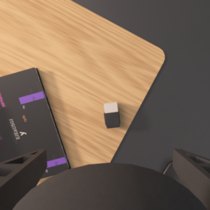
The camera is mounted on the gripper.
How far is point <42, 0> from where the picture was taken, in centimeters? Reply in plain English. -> That's 21.0 cm.
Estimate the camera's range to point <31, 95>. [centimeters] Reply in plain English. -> 21.8 cm or so.
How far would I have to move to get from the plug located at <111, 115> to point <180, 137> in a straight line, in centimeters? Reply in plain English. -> That's roughly 10.1 cm.
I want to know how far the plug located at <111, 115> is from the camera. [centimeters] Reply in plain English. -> The depth is 21.1 cm.
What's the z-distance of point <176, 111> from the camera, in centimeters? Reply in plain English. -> Somewhere near 22.6 cm.
